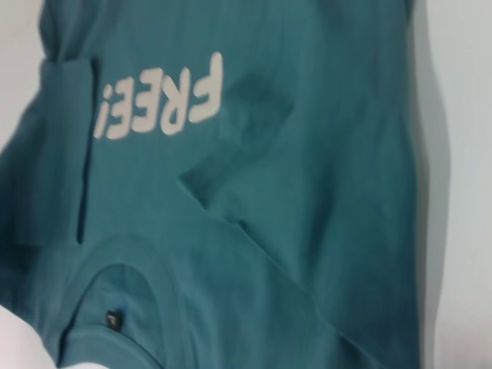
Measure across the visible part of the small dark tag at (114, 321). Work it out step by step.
Physical size ≈ 1.4 cm
Edge pixels: (114, 311), (114, 330)
Apparent size = 330 - 311 = 19 px
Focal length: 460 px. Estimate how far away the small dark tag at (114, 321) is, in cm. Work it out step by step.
Distance = focal length · physical size / apparent size = 460 · 1.4 / 19 = 33.9 cm
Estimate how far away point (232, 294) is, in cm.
27.4
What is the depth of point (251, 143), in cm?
28.3
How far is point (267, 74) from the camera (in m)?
0.29
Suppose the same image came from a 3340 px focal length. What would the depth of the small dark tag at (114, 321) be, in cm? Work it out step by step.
Distance = focal length · physical size / apparent size = 3340 · 1.4 / 19 = 246.1 cm
